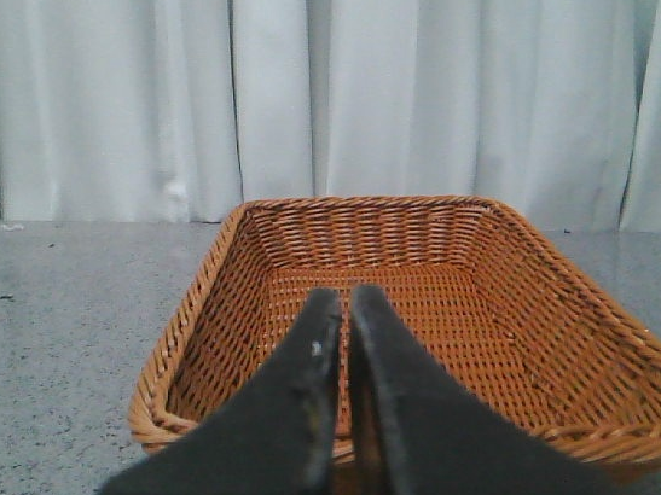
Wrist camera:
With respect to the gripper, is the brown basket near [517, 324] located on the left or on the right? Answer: Right
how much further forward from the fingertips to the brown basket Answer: 244 mm
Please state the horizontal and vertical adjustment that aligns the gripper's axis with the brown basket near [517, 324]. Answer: 121 mm right, then 154 mm down
